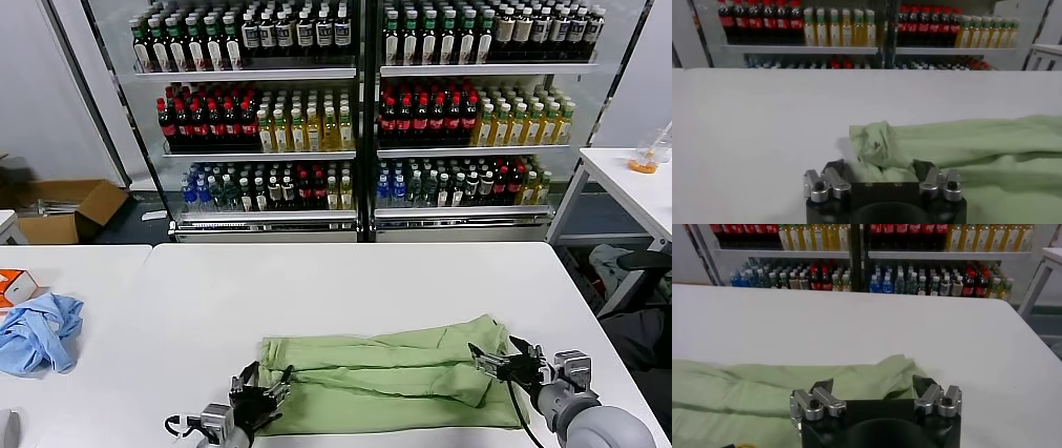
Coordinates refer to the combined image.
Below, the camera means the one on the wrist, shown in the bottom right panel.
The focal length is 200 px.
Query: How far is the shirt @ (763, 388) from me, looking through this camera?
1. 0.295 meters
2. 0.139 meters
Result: 1. 0.295 meters
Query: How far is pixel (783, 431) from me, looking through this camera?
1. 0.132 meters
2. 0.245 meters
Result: 2. 0.245 meters
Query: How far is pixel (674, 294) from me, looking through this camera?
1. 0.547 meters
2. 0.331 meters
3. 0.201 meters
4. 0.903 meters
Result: 1. 0.547 meters
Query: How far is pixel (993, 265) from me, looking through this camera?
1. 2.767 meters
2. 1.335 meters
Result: 2. 1.335 meters
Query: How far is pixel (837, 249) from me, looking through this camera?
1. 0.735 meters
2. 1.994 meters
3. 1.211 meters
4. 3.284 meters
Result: 3. 1.211 meters
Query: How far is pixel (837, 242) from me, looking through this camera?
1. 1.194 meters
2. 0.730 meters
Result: 1. 1.194 meters
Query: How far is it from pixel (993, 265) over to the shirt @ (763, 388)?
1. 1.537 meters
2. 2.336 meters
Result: 1. 1.537 meters
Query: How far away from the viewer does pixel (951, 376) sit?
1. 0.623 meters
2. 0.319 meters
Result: 2. 0.319 meters
